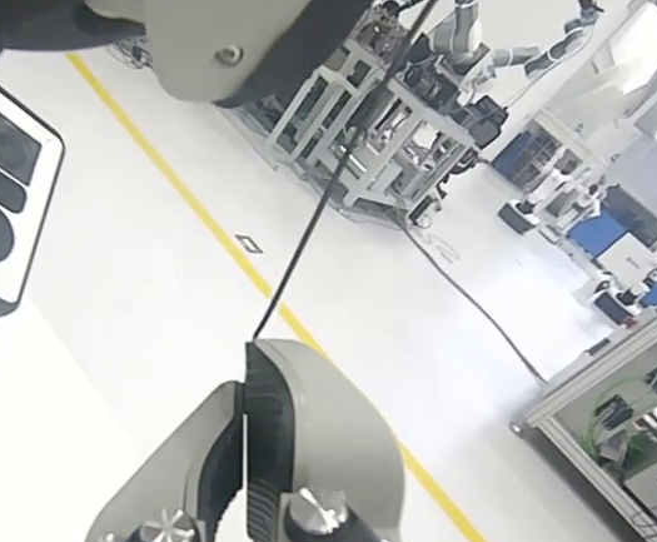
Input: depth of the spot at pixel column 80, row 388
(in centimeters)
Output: 47.2 cm.
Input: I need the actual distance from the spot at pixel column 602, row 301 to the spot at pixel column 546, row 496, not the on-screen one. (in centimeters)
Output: 398.5 cm.
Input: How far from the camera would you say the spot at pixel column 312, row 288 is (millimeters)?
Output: 2743 mm.
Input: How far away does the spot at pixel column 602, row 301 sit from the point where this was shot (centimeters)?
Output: 620.9 cm.
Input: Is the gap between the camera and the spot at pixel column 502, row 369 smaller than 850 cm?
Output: Yes.
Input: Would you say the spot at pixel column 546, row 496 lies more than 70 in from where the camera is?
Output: Yes.
